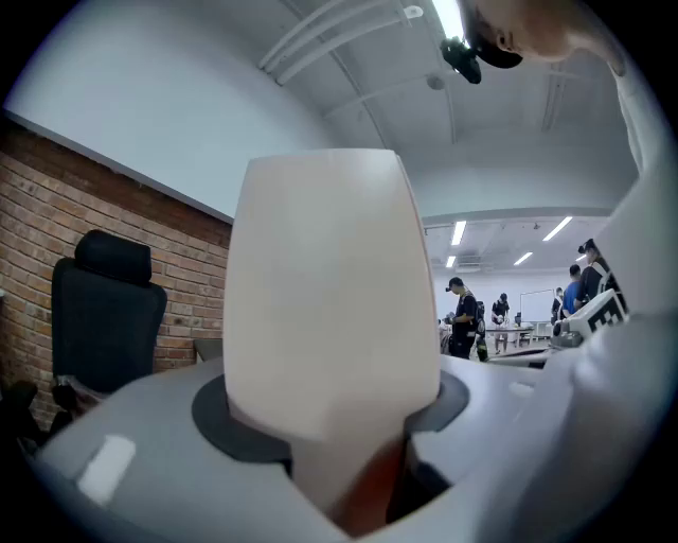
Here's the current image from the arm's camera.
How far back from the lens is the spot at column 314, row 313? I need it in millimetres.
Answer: 60 mm.
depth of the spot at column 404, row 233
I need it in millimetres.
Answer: Its depth is about 69 mm.
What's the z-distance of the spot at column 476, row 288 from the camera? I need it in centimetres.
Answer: Depth: 493.7 cm.
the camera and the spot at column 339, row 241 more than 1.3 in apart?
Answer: Yes
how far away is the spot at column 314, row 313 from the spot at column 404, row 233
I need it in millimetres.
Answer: Approximately 52 mm.
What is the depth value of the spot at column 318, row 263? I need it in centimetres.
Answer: The spot at column 318, row 263 sits about 6.5 cm away.
